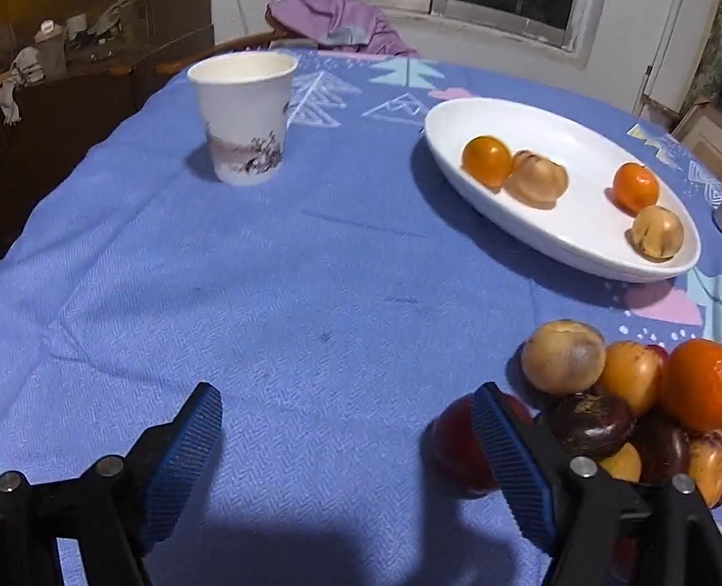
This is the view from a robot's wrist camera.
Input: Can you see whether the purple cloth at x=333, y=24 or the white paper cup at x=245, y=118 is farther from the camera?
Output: the purple cloth
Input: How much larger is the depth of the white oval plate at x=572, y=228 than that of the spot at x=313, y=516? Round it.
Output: 5 inches
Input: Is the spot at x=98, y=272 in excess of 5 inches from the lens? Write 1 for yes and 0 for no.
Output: 1
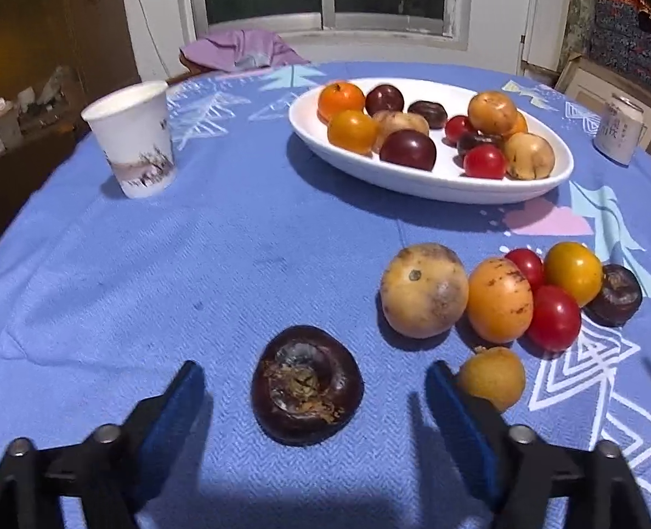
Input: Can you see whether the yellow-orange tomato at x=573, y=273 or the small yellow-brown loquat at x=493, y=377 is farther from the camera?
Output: the yellow-orange tomato
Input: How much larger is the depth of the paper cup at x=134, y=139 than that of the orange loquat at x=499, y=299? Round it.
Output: 3 inches
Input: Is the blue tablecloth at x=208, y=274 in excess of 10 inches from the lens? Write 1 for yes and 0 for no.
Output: 0
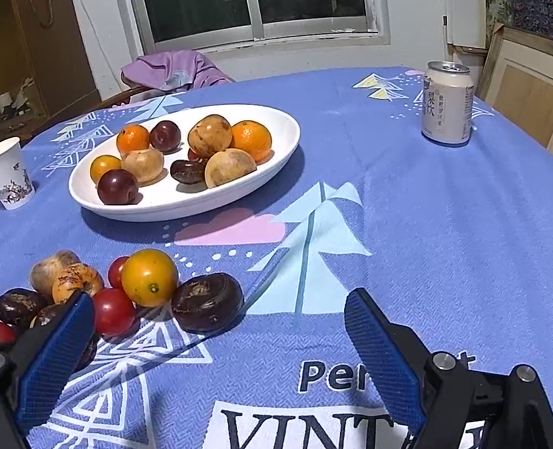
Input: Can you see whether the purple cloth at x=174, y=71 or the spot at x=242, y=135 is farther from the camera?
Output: the purple cloth at x=174, y=71
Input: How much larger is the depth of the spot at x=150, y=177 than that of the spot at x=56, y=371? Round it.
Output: 10 inches
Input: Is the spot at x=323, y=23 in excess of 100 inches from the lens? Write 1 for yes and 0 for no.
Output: 0
